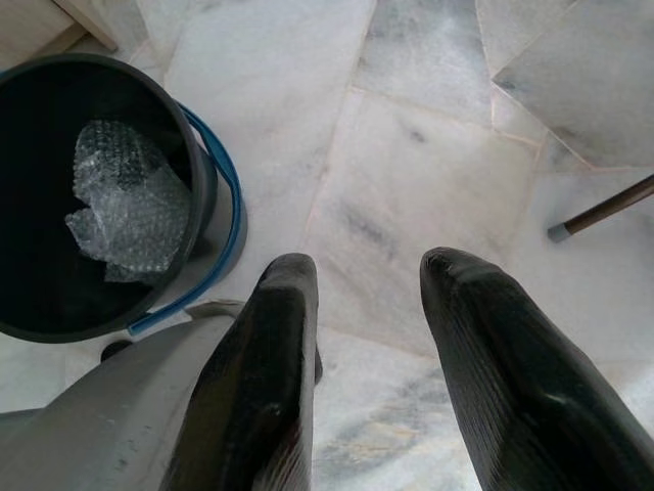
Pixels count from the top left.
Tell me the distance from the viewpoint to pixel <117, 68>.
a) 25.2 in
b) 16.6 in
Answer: b
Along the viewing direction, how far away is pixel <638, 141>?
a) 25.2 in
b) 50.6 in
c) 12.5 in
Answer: a
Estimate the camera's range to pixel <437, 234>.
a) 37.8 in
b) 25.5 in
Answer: b
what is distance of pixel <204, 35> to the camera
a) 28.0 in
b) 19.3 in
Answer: a
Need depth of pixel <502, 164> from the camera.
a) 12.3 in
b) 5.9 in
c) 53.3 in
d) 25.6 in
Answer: d
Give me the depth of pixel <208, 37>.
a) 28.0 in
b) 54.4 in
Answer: a
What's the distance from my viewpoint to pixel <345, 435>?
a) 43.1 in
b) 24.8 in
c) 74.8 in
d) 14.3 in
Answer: b
